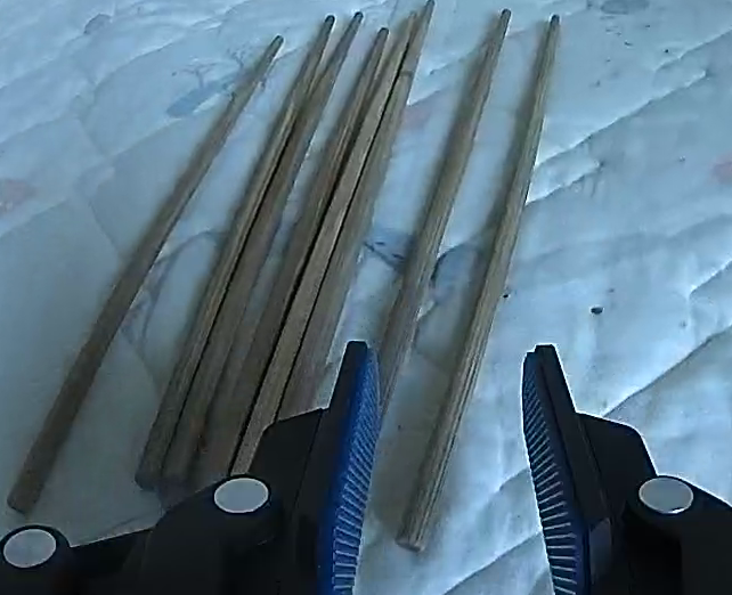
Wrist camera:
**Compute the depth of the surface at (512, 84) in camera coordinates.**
About 268 mm from the camera.

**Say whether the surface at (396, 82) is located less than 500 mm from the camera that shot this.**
Yes.

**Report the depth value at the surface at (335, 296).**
Maybe 208 mm.

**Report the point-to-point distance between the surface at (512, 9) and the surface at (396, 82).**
~83 mm

